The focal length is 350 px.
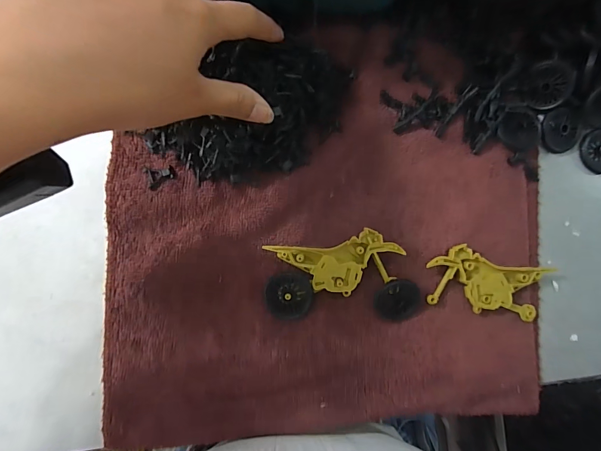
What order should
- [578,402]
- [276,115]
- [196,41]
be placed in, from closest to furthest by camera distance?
[196,41] → [276,115] → [578,402]

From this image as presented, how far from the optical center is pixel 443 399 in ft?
0.90

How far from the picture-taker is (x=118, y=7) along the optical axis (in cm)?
14.9

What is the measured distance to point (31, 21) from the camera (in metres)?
0.14

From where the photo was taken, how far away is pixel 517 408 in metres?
0.27

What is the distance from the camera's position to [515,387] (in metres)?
0.27

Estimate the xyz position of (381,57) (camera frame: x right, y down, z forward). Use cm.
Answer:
(6.9, -14.0, 28.2)

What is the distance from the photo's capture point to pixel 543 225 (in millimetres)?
283

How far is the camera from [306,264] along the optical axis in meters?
0.28

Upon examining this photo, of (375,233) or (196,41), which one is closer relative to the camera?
(196,41)

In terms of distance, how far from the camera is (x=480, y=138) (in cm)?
27.8

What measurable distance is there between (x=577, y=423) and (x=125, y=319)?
2.124 ft

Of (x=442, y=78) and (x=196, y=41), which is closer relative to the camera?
(x=196, y=41)

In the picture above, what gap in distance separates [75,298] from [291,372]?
177 millimetres

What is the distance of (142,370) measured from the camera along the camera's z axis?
11.09 inches

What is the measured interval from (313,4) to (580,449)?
0.69m

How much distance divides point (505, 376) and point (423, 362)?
0.229ft

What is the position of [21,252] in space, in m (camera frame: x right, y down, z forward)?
(-0.214, 0.021, 0.291)

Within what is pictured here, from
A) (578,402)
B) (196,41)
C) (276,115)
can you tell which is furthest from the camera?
(578,402)

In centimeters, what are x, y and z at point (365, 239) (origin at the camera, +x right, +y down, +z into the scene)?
(5.3, 1.1, 26.9)

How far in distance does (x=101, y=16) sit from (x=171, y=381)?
24.7cm

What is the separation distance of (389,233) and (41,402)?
0.30 metres

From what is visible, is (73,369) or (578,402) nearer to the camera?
(73,369)
